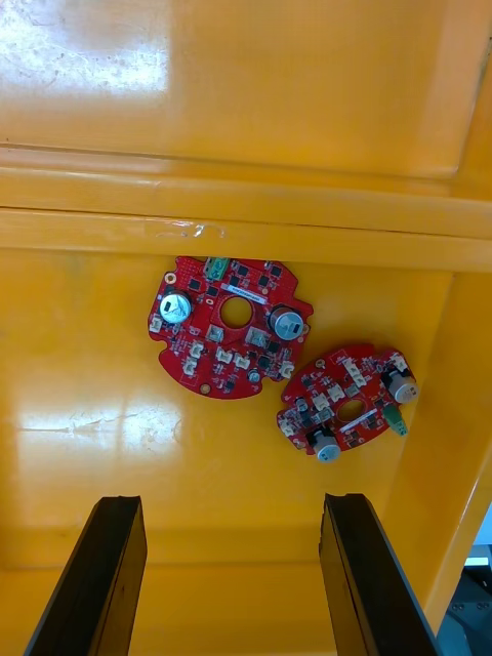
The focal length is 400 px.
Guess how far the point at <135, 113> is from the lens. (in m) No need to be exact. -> 0.20 m.
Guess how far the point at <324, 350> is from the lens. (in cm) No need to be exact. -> 25 cm.
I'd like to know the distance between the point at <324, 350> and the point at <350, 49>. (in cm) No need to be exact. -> 16 cm.
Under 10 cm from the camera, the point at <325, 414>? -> No.
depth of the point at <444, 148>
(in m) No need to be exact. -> 0.21 m.
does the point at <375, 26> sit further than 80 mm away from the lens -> Yes.
